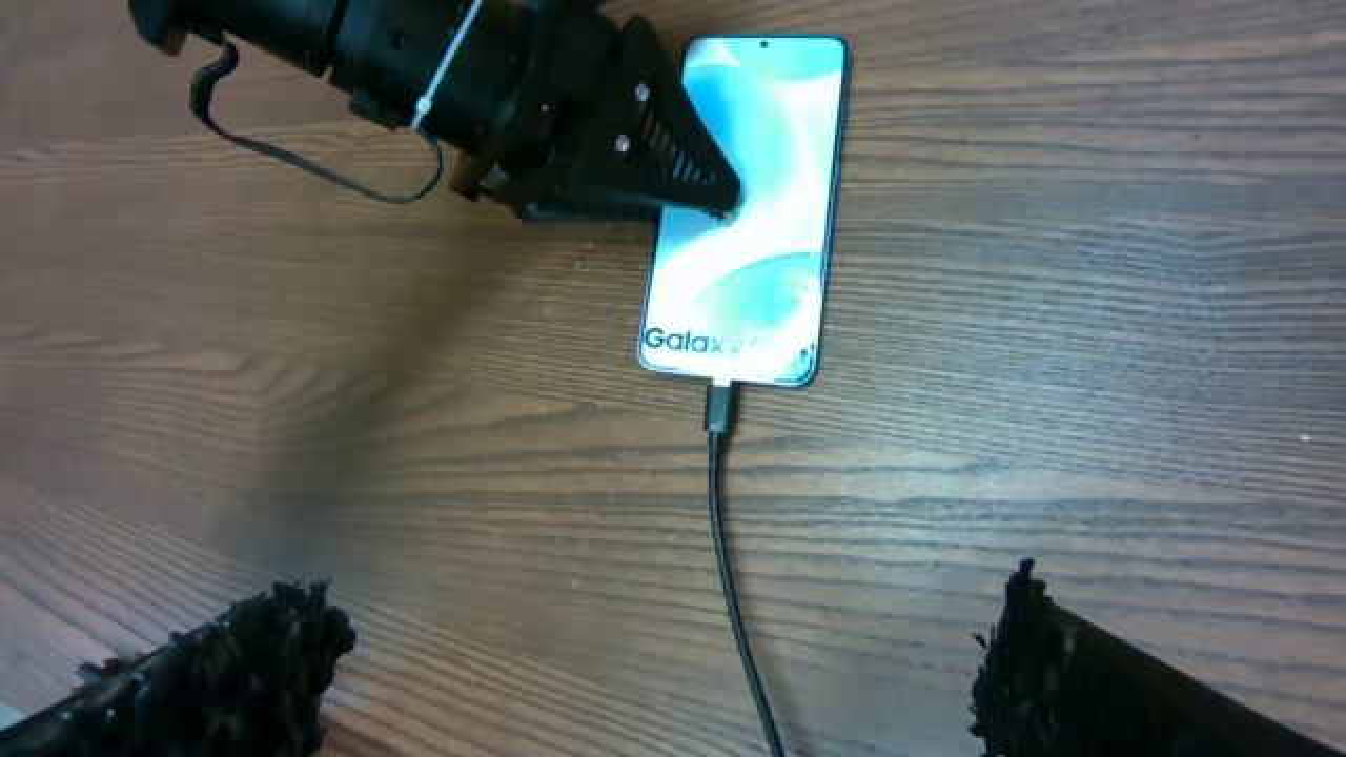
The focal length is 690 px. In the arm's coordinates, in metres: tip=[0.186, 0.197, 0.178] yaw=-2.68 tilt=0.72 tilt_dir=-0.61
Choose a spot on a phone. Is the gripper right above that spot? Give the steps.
Phone: pixel (730, 324)
Spot straight below the gripper: (856, 551)
Gap right in the picture: about -0.048 m
Gap up in the picture: about 0.094 m
Picture right, in the arm's axes = (cos(yaw), sin(yaw)) = (cos(-2.68), sin(-2.68)) = (-0.895, -0.445)
Picture up, in the arm's axes = (-sin(yaw), cos(yaw)) = (0.445, -0.895)
Move = gap right * picture right + gap up * picture up = -0.048 * (-0.895, -0.445) + 0.094 * (0.445, -0.895) = (0.085, -0.063) m
New position = tip + move = (0.186, 0.197) + (0.085, -0.063) = (0.271, 0.134) m
Length of the move = sqrt(0.085^2 + (-0.063)^2) = 0.106 m
Lined up (within 0.02 m)? 0.106 >= 0.02, so no
